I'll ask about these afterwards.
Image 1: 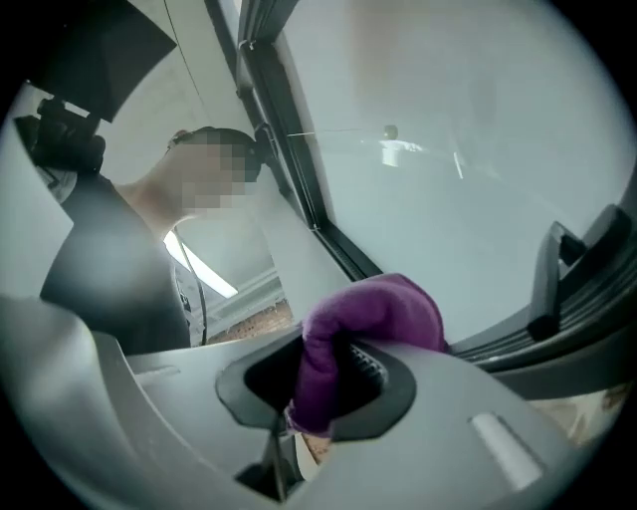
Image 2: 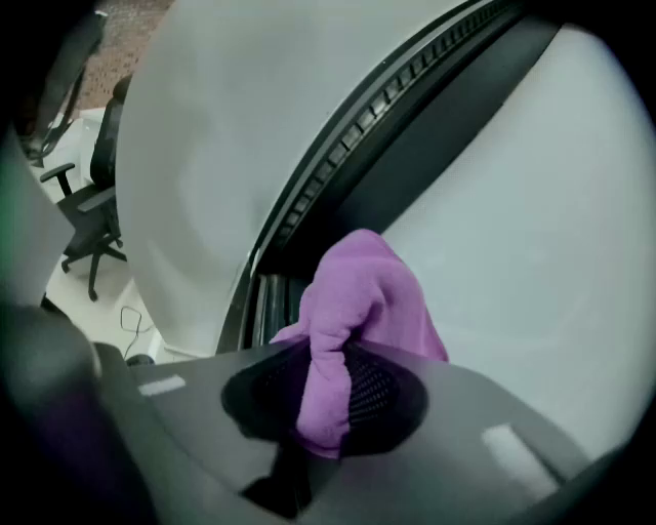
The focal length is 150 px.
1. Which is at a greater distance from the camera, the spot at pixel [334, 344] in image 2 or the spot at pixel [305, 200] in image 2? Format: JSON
{"result": "spot at pixel [305, 200] in image 2"}
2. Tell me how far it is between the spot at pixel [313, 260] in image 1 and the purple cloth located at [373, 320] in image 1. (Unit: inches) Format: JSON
{"result_in": 26.5}
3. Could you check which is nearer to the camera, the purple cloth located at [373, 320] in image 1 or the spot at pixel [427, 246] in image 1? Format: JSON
{"result": "purple cloth located at [373, 320] in image 1"}
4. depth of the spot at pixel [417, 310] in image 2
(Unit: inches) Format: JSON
{"result_in": 3.3}
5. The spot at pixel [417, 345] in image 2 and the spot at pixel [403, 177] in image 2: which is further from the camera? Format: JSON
{"result": "spot at pixel [403, 177] in image 2"}
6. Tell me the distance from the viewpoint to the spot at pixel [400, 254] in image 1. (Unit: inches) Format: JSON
{"result_in": 14.1}
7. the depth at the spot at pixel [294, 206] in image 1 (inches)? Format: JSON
{"result_in": 44.0}
